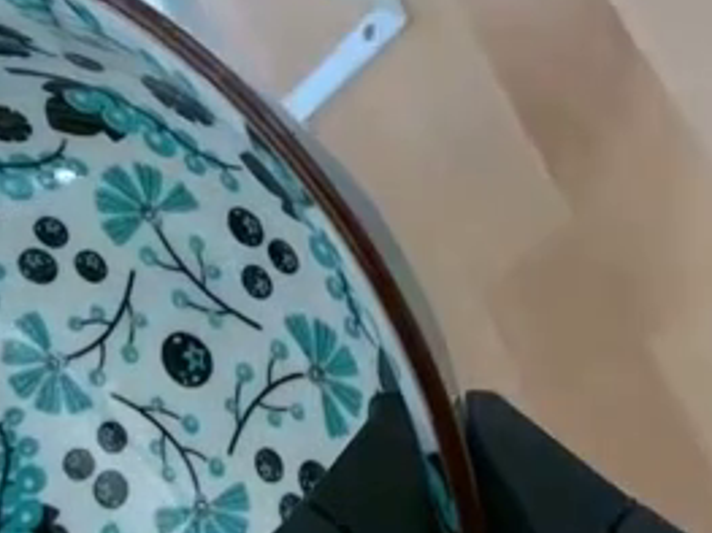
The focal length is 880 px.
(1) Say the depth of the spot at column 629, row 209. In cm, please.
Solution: Approx. 29.3 cm
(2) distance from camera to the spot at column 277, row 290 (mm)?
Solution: Approx. 136 mm
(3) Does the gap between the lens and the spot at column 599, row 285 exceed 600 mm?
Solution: No
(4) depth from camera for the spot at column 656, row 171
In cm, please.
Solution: Approx. 28.8 cm
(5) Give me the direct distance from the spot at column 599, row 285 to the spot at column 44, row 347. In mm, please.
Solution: Approx. 198 mm
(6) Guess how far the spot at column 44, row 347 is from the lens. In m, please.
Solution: Approx. 0.162 m
